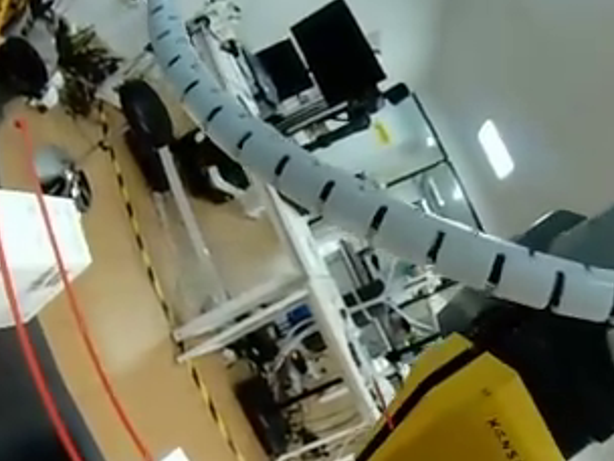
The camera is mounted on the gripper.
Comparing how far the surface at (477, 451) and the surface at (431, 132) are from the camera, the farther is the surface at (431, 132).
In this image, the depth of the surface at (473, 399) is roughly 0.07 metres.
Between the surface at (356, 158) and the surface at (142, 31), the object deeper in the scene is the surface at (356, 158).
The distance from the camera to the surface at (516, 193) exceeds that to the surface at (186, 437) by 2.68 metres.
